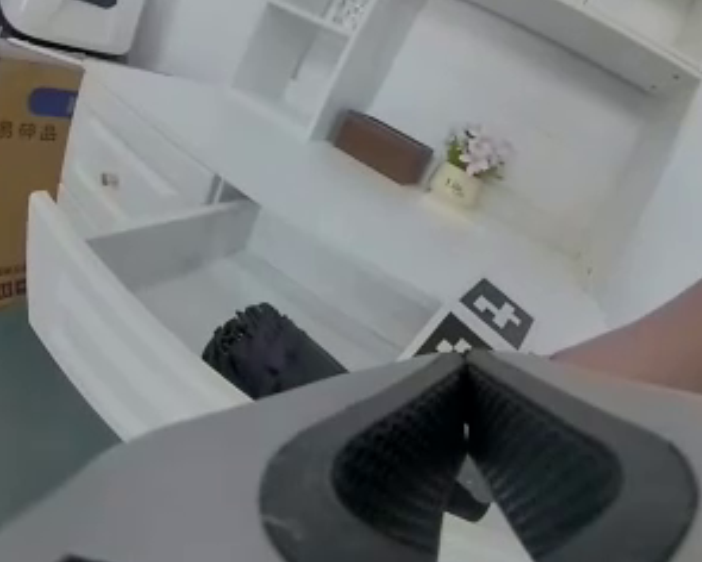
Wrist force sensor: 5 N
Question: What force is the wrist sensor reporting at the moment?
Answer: The wrist force sensor is reporting 5 N.

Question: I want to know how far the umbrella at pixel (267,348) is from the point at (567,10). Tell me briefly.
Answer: My estimate is 771 millimeters.

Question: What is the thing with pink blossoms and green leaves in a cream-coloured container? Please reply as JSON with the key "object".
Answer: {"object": "potted flowers"}

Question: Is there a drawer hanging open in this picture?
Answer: Yes, one is open.

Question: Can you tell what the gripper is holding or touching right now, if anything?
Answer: Nothing clearly visible

